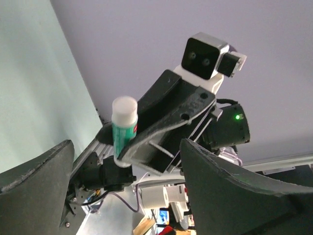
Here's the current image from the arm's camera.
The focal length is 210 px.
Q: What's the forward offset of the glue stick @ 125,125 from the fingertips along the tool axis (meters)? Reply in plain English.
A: Only counting the approach direction, the glue stick @ 125,125 is forward of the fingertip plane by 0.011 m.
